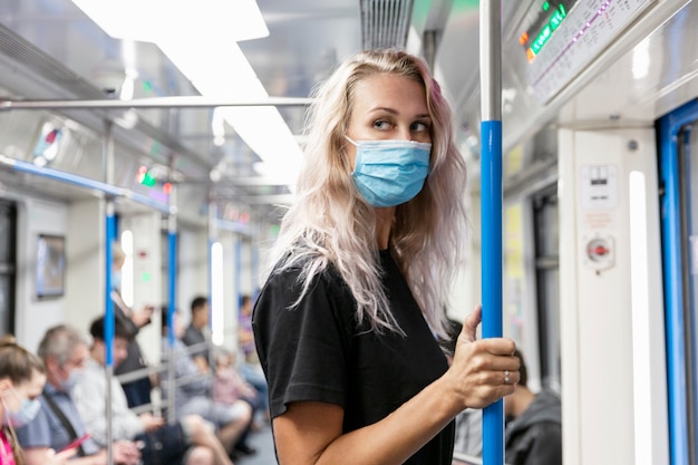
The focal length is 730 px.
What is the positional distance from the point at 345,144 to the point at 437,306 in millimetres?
476

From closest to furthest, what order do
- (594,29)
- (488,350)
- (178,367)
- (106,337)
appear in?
(488,350) → (594,29) → (106,337) → (178,367)

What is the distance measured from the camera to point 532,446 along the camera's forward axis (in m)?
3.44

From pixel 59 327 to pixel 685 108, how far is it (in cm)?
396

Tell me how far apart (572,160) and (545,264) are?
7.52ft

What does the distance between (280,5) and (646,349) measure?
188 centimetres

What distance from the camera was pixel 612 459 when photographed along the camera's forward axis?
2.86m

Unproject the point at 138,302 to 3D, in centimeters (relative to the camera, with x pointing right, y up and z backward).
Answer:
(-207, -69, -718)

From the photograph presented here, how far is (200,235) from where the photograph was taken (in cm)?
966

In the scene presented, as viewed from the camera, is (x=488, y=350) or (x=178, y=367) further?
(x=178, y=367)

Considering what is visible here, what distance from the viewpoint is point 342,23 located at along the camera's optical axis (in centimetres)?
284

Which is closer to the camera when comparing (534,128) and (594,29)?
(594,29)

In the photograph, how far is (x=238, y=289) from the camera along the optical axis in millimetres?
9805

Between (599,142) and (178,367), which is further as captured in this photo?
(178,367)

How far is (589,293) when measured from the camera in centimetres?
294

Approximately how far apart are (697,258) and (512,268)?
10.5 ft

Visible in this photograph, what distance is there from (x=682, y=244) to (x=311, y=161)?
1.88 metres

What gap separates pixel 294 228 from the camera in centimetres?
135

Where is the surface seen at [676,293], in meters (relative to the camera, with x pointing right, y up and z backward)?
(1.22, -0.23, -2.72)

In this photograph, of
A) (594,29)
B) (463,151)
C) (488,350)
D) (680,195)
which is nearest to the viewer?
(488,350)

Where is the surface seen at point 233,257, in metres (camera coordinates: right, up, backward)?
(-1.69, -0.36, -10.71)

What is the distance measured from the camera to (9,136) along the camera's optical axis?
4188 millimetres

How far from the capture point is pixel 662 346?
2.77 metres
